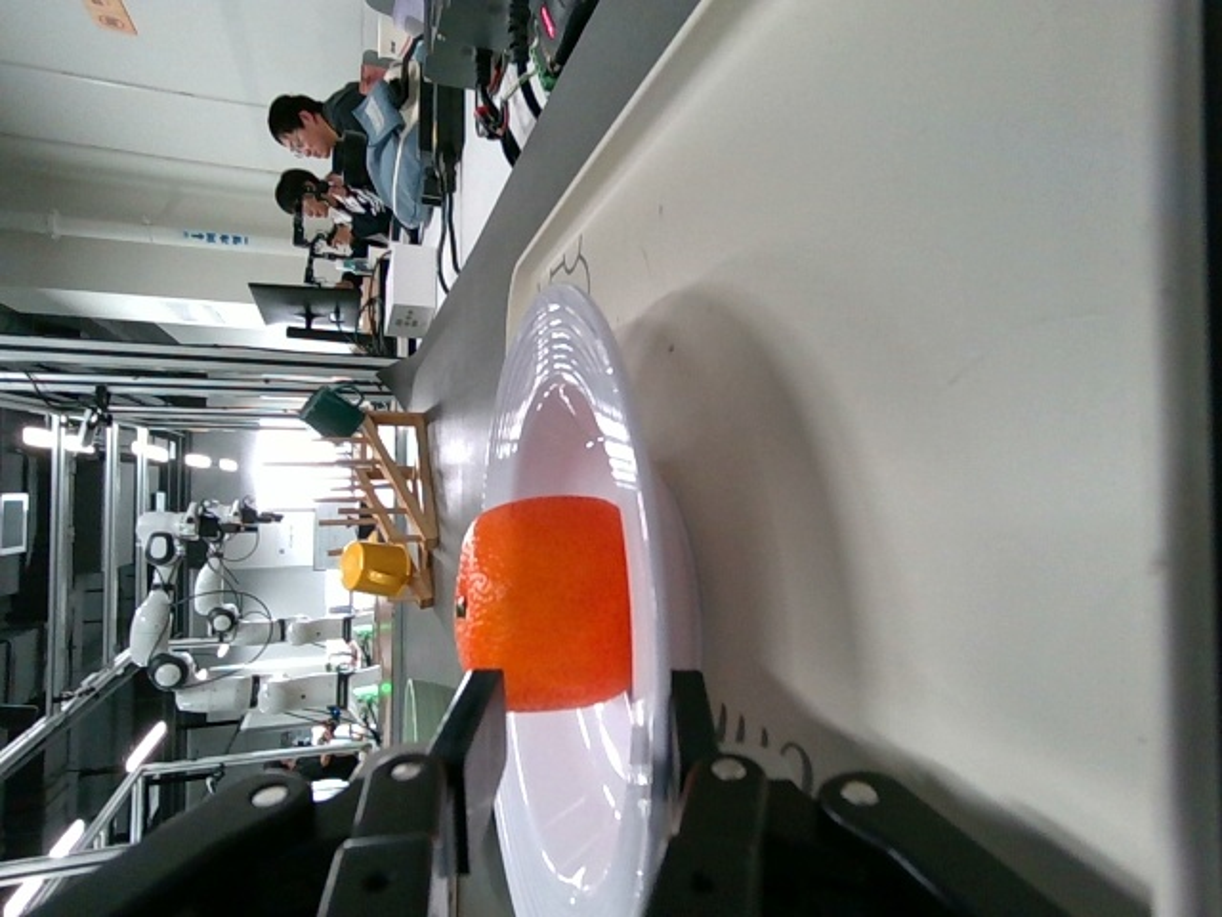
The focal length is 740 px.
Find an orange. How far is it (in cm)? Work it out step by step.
Position in the image: (541, 593)
Opposite edges: (537, 497), (546, 709)
Apparent size = sqrt((546 - 537)**2 + (709 - 497)**2) = 212 px
Physical size ~ 6.2 cm
Distance from the camera = focal length * physical size / apparent size = 740 * 6.2 / 212 = 21.6 cm
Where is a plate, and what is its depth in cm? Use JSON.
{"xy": [587, 772], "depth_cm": 25.6}
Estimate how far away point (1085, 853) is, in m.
0.10
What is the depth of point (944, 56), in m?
0.12
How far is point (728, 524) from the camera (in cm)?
19.1
